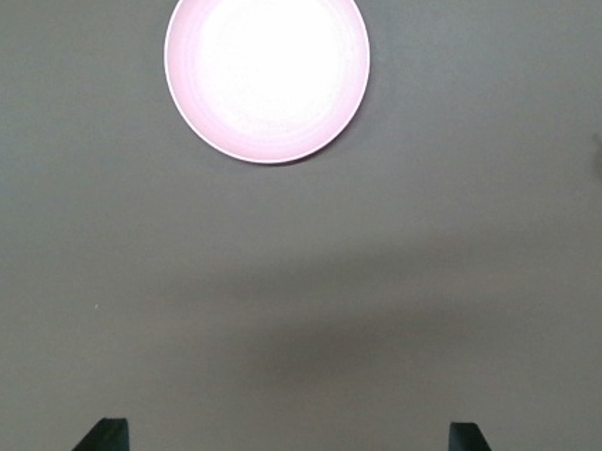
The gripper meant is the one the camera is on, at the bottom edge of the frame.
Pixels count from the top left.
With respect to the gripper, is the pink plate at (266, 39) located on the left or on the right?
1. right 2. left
2
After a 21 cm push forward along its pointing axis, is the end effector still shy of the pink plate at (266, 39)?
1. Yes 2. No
1
